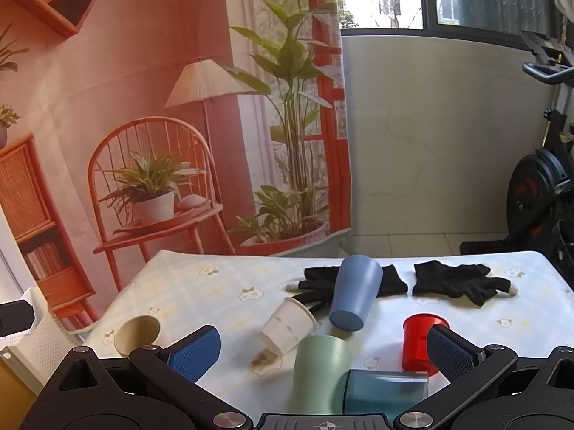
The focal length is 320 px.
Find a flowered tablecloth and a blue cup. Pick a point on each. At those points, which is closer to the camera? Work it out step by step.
Flowered tablecloth: pixel (202, 292), depth ≈ 56.8 cm
Blue cup: pixel (355, 292), depth ≈ 46.4 cm
Comparison: 46.4 < 56.8
Answer: blue cup
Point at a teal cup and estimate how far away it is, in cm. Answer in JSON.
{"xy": [383, 389], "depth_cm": 31.6}
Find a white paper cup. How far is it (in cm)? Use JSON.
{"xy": [288, 330], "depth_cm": 42.0}
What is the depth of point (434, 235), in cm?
157.7
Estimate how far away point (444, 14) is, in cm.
108.3
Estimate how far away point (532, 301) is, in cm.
47.6
